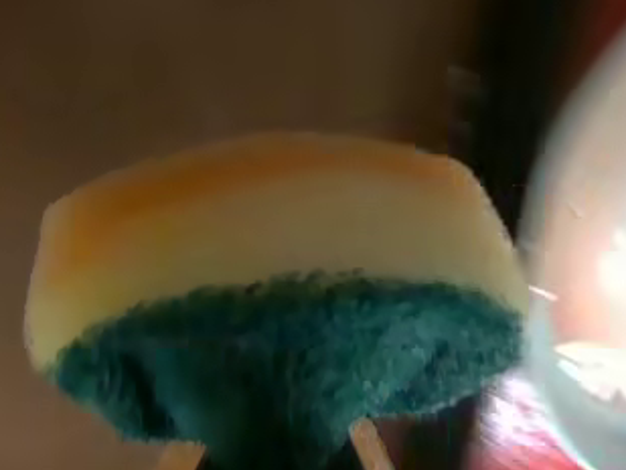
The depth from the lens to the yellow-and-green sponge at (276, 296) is 66 mm.
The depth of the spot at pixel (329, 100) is 179 mm.
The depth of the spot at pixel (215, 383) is 71 mm.
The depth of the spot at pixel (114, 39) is 167 mm.
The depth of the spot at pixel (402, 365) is 77 mm.
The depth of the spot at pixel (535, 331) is 212 mm.
